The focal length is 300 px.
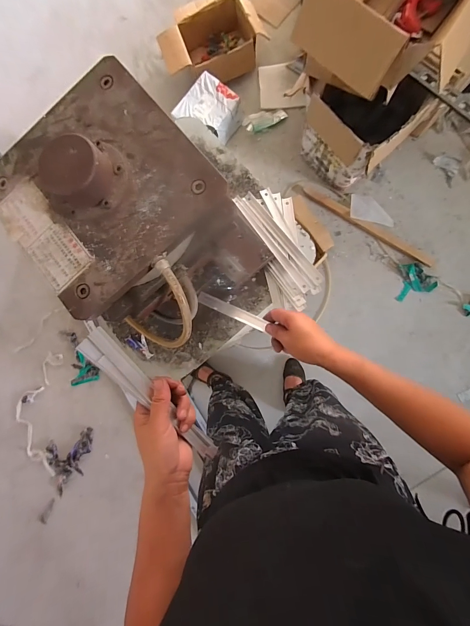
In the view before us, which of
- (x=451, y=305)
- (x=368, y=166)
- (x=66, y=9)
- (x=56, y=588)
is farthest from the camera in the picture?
(x=66, y=9)

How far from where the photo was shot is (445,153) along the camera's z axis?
1.396 meters

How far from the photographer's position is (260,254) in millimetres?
526

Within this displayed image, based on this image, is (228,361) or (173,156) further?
(228,361)

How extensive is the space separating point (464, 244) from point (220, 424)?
4.548ft

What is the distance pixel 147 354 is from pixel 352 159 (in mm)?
1098

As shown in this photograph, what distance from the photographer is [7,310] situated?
1.800 m

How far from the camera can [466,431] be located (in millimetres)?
352

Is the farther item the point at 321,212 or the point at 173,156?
the point at 321,212

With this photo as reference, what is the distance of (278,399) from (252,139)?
1.332 metres

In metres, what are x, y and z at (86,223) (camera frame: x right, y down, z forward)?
(-0.167, -0.100, 0.335)

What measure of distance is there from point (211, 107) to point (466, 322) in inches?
58.95

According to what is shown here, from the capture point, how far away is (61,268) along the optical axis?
1.104 ft

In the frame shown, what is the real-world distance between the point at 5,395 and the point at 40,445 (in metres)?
0.324

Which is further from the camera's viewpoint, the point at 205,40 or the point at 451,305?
the point at 205,40

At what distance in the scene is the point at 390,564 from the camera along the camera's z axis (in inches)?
10.35

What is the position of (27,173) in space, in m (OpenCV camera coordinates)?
(-0.244, -0.164, 0.353)

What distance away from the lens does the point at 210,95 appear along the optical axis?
1357mm

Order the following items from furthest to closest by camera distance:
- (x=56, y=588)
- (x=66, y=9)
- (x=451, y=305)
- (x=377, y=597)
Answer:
(x=66, y=9)
(x=56, y=588)
(x=451, y=305)
(x=377, y=597)

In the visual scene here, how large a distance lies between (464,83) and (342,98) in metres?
0.451

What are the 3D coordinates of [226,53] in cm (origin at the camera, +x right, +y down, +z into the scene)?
(-4.0, -118.1, 136.2)

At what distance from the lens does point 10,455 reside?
5.447ft

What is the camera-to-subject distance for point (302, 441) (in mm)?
519
